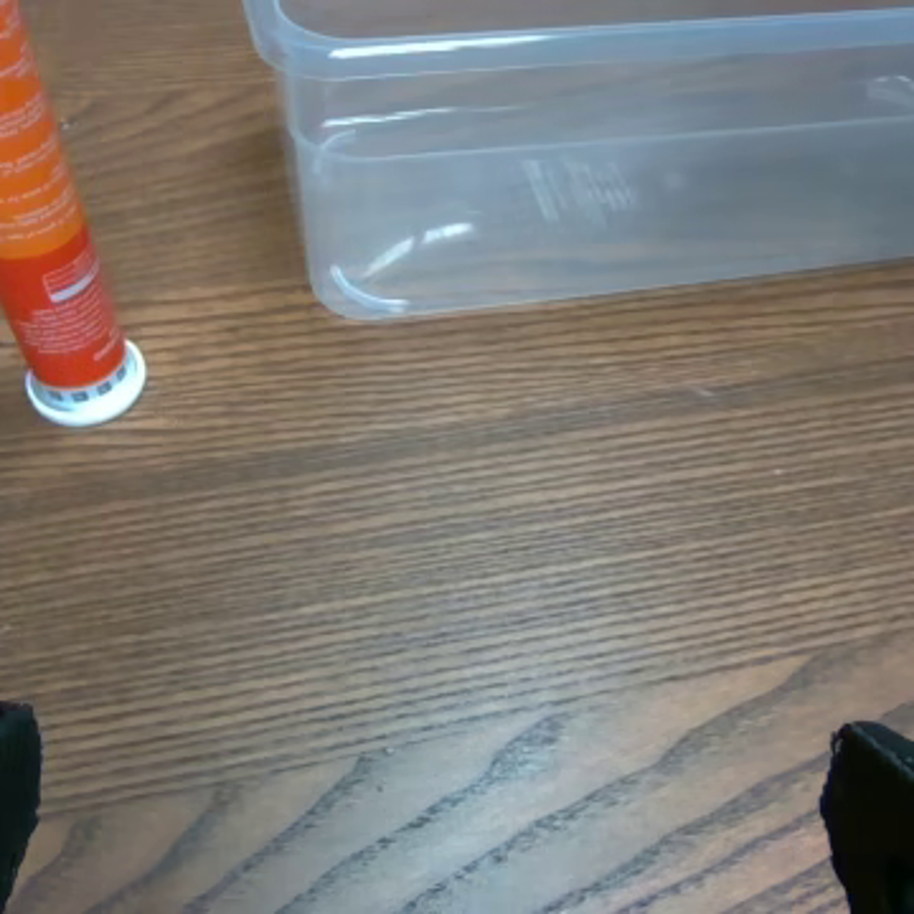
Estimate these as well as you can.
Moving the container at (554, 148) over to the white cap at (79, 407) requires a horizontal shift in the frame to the left.
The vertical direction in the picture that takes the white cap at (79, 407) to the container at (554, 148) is up.
